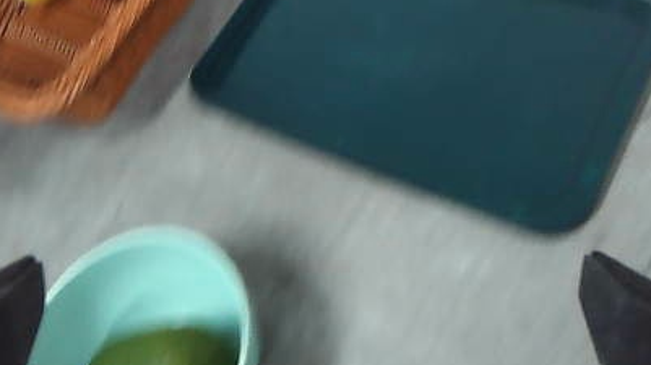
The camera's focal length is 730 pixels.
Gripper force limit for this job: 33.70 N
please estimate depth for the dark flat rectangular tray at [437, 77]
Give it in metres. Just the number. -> 0.436
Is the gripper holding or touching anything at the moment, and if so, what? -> Nothing, as far as visible
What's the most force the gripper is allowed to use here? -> The gripper force limit is 33.70 N.
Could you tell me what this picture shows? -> A blurry view of a grey surface with a dark teal tray, part of a brown woven basket, and a pale turquoise container with something green inside, with dark gripper fingers at the left and right edges.
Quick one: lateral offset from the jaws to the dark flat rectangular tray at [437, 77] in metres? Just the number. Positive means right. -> 0.075
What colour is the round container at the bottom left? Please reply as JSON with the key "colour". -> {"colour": "light turquoise"}
